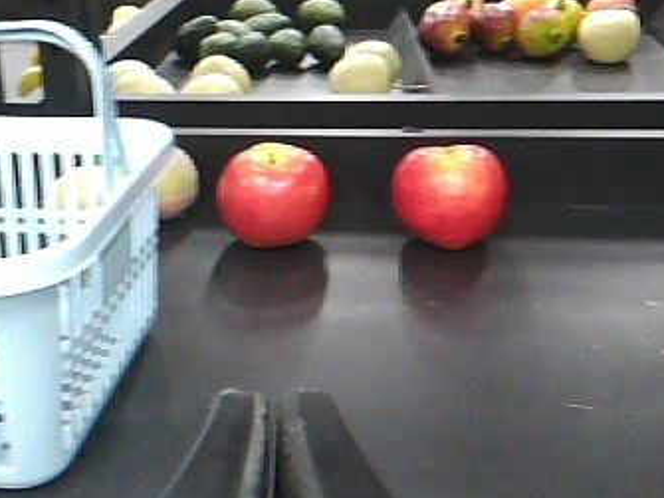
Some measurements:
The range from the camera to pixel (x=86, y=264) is 51.2 centimeters.
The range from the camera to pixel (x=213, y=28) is 150.0 centimeters.
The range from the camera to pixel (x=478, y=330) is 73.8 centimeters.
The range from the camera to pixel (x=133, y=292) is 66.1 centimeters.
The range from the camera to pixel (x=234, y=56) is 143.7 centimeters.
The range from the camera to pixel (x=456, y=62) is 151.5 centimeters.
